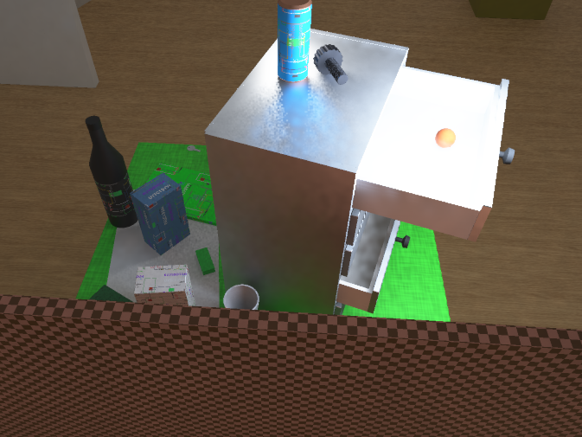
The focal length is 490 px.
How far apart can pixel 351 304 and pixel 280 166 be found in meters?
0.36

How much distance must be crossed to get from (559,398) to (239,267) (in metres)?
0.60

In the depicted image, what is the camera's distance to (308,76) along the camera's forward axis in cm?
86.0

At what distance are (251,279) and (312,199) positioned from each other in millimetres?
296

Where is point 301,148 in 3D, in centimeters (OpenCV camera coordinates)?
(1.5, -10.4, 73.1)

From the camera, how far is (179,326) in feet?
1.47

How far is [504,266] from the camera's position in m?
2.12

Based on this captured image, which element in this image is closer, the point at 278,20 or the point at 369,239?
the point at 278,20

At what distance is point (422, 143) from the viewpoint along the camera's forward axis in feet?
2.89

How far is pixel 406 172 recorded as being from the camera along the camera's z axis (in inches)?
32.64

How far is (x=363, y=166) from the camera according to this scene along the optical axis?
83.7 centimetres

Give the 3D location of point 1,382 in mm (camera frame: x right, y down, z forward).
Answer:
(-335, 190, 568)

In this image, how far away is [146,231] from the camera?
3.738ft

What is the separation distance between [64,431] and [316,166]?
1.676ft

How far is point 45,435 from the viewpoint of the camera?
701 mm

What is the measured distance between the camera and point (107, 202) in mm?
1156

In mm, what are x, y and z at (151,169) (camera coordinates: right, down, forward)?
(-388, -137, 1369)

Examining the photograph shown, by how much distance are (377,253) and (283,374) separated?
585 millimetres

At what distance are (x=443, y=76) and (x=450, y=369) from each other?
61.3cm
